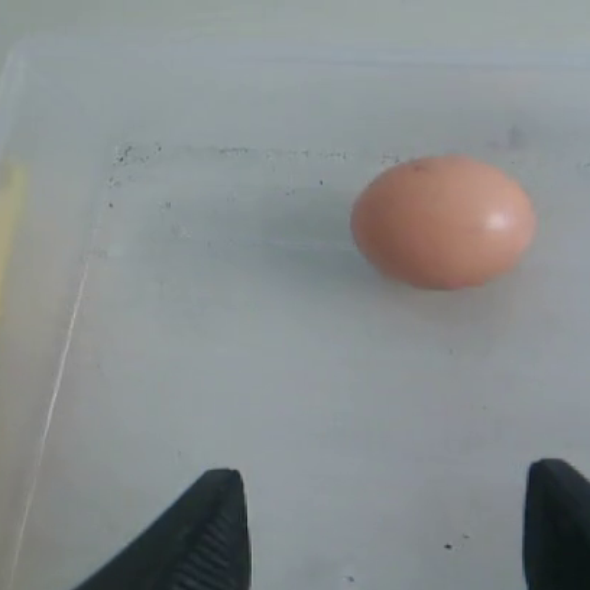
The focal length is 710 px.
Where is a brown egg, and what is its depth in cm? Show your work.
Pixel: (440, 223)
Edges: (354, 236), (533, 208)
Apparent span = sqrt((533 - 354)^2 + (236 - 208)^2) = 181 px
Physical span: about 5.6 cm
Distance = focal length * physical span / apparent span = 710 * 5.6 / 181 = 22.0 cm
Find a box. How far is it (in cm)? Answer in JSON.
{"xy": [195, 321], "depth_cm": 26.7}
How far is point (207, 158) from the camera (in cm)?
28.1
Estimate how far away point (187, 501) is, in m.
0.103
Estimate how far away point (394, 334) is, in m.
0.253
